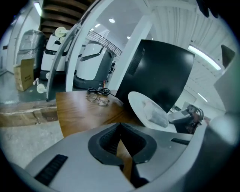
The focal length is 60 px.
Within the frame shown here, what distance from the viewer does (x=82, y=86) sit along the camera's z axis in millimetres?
1081

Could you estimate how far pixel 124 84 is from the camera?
404mm

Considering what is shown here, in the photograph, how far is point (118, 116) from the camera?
31.0cm

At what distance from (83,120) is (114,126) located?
18.5 cm

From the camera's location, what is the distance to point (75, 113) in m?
0.20

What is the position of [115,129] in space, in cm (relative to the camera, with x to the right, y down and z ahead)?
(-0.9, 5.4, 8.6)

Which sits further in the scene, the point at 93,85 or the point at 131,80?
the point at 93,85

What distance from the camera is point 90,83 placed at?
117.0 centimetres

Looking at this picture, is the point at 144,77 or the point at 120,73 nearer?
the point at 144,77

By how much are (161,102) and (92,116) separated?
378 mm

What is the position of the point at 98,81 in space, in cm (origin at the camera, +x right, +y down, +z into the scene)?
(-53.6, -38.0, 128.0)

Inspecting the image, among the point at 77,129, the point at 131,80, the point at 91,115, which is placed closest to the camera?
the point at 77,129

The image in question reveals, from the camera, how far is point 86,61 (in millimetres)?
919

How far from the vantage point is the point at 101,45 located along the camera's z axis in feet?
2.86

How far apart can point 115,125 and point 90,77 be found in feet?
4.22

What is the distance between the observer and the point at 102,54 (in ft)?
3.24

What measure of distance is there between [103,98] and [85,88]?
3.288 ft
